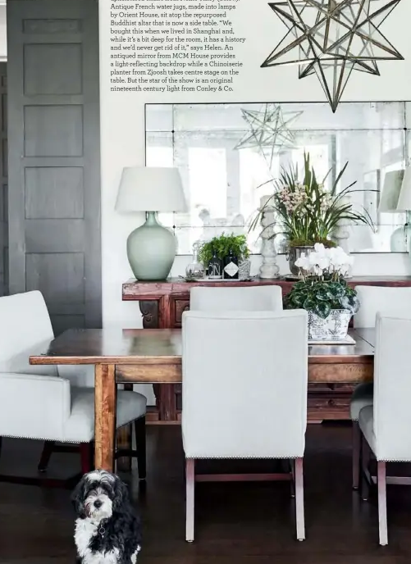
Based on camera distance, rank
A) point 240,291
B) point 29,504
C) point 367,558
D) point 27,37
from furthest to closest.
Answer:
point 27,37
point 240,291
point 29,504
point 367,558

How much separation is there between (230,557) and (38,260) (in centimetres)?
272

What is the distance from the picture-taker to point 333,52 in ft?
9.05

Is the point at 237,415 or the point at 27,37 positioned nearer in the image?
the point at 237,415

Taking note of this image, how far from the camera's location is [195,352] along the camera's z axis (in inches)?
104

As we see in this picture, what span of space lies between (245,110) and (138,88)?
0.72 metres

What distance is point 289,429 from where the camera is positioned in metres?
2.71

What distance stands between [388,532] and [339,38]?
1894 millimetres

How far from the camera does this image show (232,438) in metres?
2.69

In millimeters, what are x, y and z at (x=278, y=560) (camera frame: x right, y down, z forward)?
(255, 972, 2557)

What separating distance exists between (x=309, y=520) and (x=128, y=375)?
3.06ft

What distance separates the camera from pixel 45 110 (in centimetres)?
473

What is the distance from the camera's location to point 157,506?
10.2ft

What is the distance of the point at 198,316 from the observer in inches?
103

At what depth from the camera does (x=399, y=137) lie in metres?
4.77

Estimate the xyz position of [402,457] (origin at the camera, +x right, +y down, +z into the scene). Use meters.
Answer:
(0.73, 0.65, 2.70)

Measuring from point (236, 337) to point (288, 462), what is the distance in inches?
46.2

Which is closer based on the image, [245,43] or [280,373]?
[280,373]

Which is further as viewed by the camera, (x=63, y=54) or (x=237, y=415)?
(x=63, y=54)

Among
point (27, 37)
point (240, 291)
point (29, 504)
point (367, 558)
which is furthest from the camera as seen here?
point (27, 37)

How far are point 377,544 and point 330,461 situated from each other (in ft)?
3.35

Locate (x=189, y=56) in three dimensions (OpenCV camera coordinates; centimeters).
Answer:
(-10, -147, 474)

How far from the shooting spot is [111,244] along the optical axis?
484 cm
